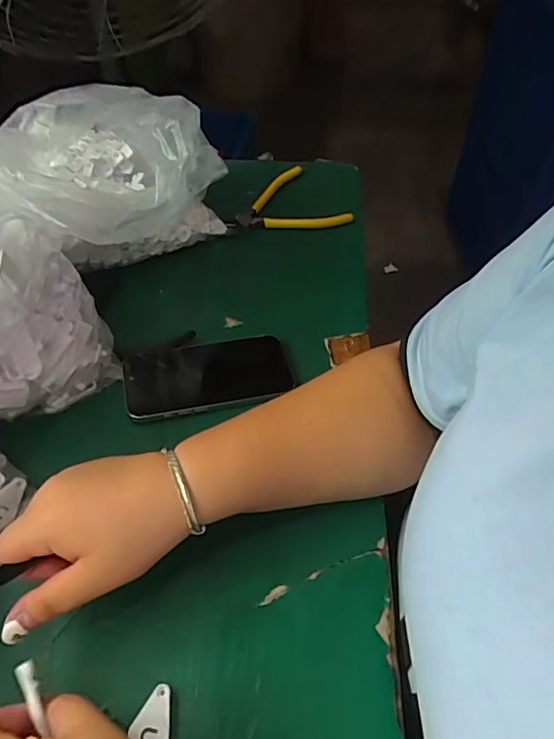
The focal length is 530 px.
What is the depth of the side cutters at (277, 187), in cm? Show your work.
Opposite edges: (223, 221), (354, 216)
Physical size ≈ 16.1 cm
Size in the image = √((354 - 223)² + (221 - 216)²) = 131 px
Distance from the camera = focal length · physical size / size in the image = 530 · 16.1 / 131 = 65.1 cm
